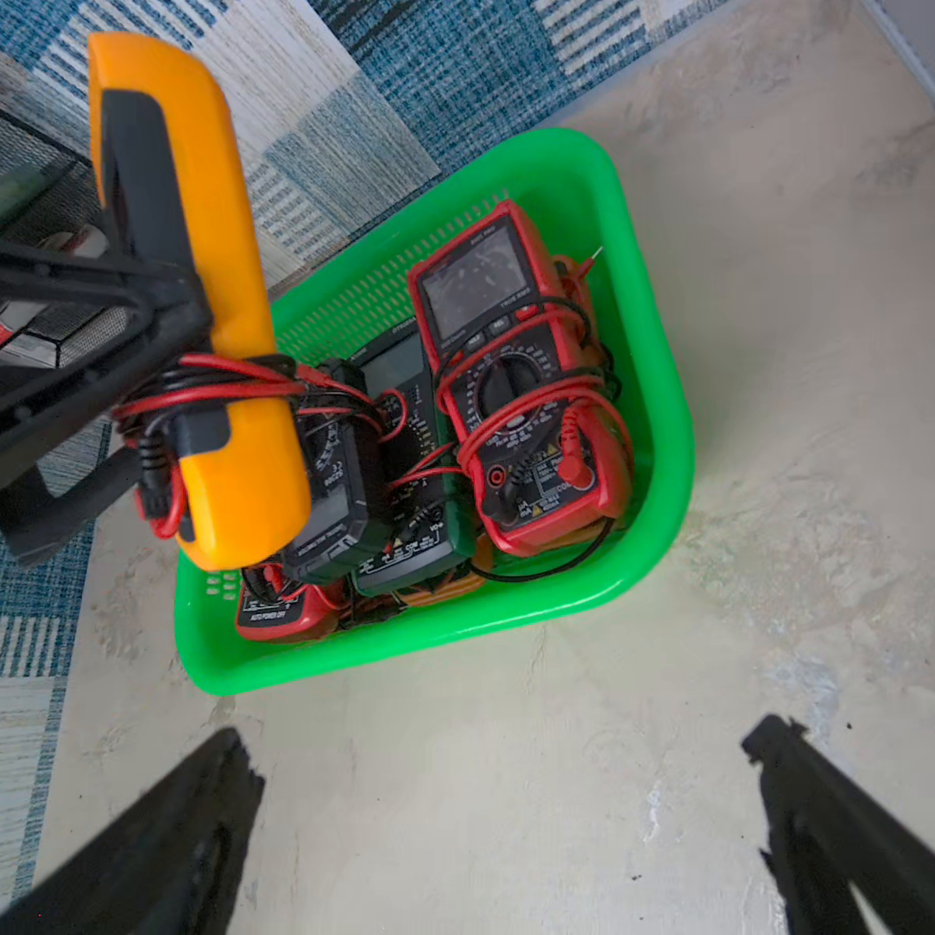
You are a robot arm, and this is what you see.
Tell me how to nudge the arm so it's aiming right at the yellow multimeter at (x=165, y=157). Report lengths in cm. Go 9.9 cm to the left and 9.4 cm up.
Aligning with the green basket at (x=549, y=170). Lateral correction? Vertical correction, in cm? Roughly 2.6 cm to the right and 9.4 cm up.
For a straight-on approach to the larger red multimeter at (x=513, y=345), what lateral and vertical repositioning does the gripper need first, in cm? Shift it 0.4 cm to the right and 1.7 cm up.
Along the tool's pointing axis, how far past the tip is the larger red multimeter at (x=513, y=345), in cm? Around 20.7 cm to go.
